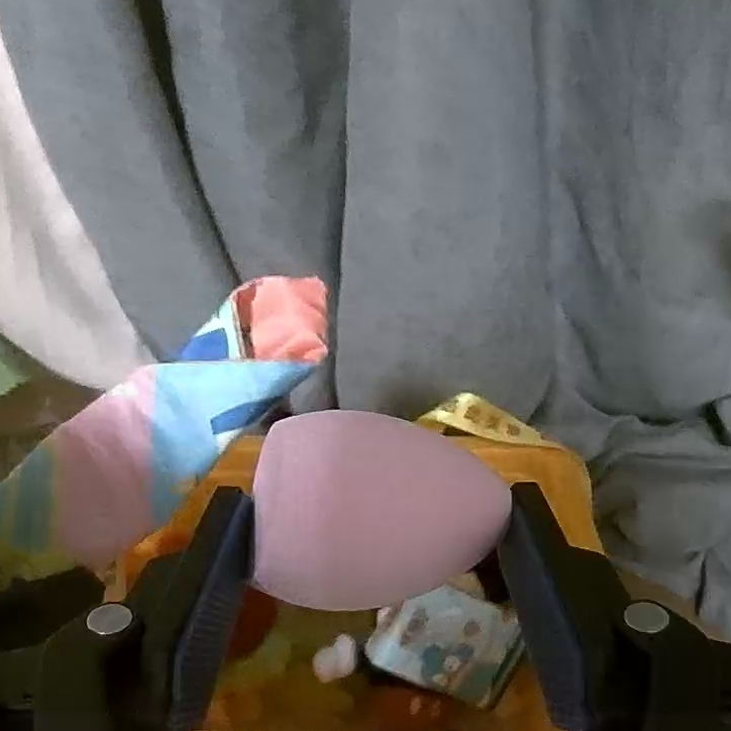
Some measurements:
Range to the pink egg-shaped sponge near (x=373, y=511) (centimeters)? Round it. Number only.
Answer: 9
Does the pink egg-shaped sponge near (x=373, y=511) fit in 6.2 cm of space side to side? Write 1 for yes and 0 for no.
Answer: 1
